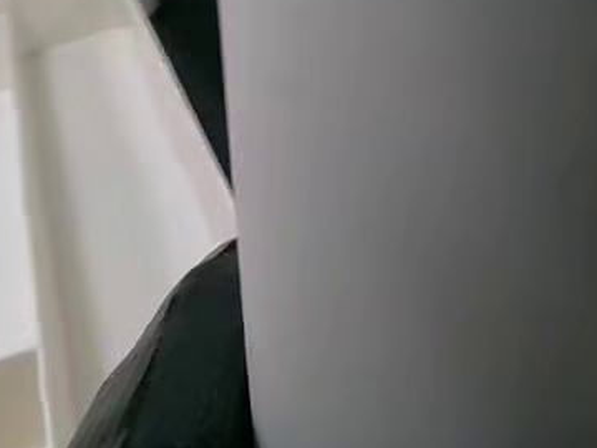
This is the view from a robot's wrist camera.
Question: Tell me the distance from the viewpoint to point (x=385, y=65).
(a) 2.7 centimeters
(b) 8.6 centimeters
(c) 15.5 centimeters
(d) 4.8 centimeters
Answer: d

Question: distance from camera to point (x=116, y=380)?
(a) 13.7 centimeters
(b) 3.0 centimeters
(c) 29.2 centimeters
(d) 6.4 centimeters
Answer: d

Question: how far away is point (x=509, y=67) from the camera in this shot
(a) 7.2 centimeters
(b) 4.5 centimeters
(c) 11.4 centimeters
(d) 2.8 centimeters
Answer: b

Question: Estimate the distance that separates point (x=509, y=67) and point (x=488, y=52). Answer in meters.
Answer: 0.002 meters

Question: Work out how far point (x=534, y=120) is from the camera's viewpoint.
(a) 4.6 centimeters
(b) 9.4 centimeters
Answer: a

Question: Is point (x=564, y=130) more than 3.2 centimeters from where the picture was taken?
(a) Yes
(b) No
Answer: a

